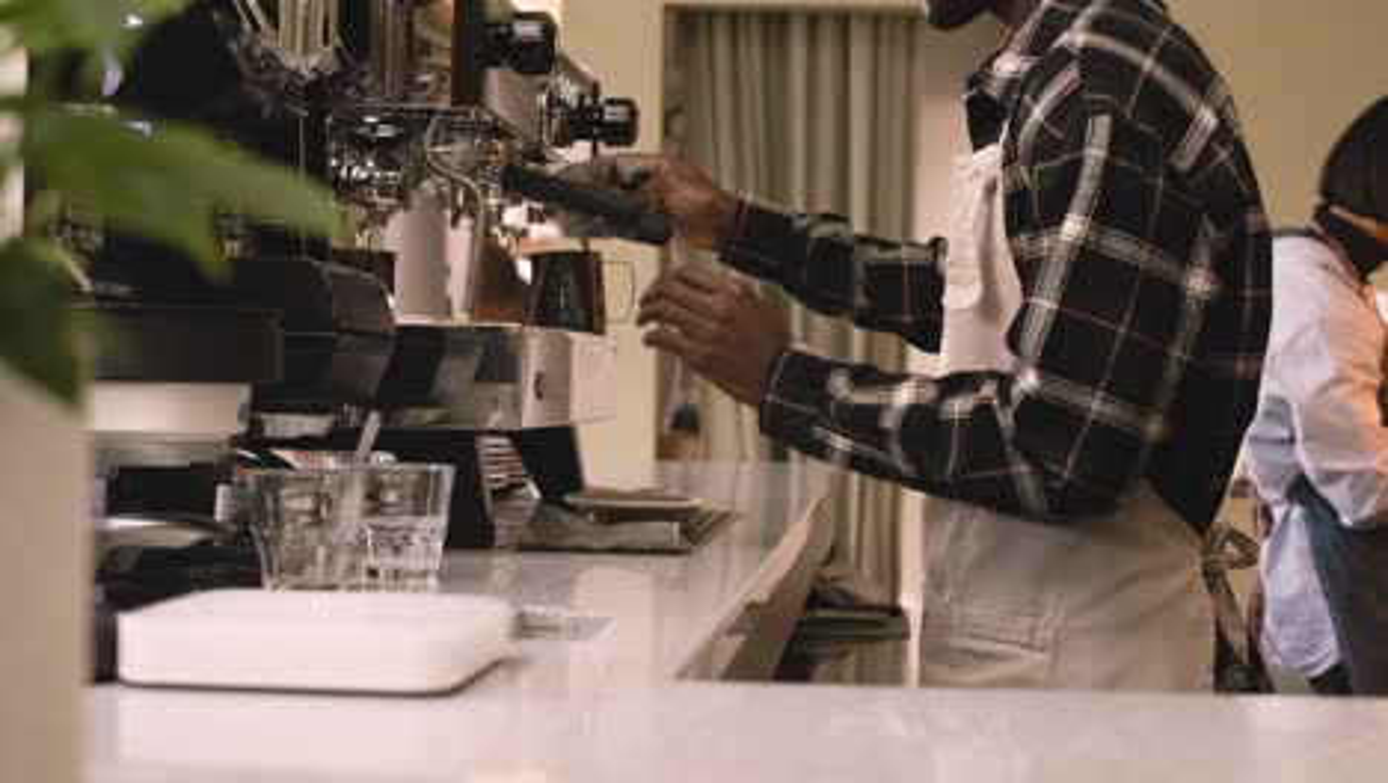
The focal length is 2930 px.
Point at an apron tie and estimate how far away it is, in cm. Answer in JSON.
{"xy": [1217, 570], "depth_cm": 273.8}
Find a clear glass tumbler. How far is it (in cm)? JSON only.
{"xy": [306, 529], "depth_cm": 210.3}
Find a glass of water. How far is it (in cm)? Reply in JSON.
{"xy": [404, 523], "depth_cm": 220.3}
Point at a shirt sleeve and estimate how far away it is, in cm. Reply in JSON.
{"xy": [1057, 348], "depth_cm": 240.7}
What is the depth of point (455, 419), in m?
2.616
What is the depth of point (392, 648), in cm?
178.7
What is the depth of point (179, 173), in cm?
117.0
